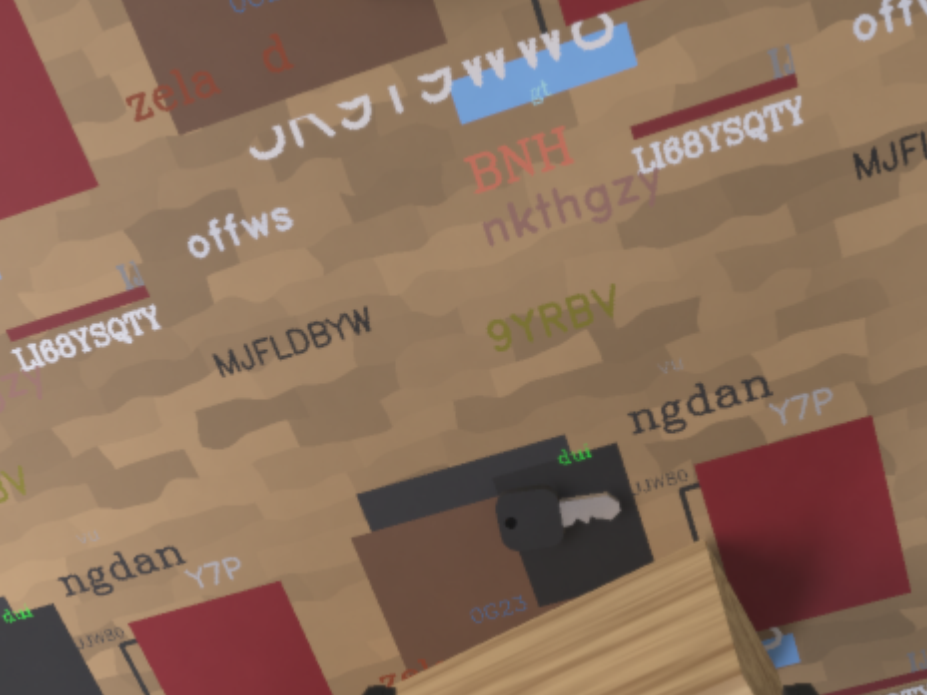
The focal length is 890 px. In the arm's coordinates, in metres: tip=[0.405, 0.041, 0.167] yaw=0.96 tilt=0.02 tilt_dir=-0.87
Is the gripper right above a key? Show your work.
Key: at (546, 514)
Where the gripper would land: (587, 477)
Gap right in the picture ≈ -0.013 m
Gap up in the picture ≈ -0.010 m
Picture right, in the arm's axes = (cos(yaw), sin(yaw)) = (cos(0.96), sin(0.96)) = (0.574, 0.819)
Picture up, in the arm's axes = (-sin(yaw), cos(yaw)) = (-0.819, 0.574)
Move = gap right × picture right + gap up × picture up = -0.013 × (0.574, 0.819) + (-0.010) × (-0.819, 0.574) = (0.001, -0.016) m
Goal = tip + move = (0.405, 0.041) + (0.001, -0.016) = (0.406, 0.025) m
Length of the move = √(0.001² + (-0.016)²) = 0.016 m
Lined up (within 0.02 m)? 0.016 < 0.02, so yes
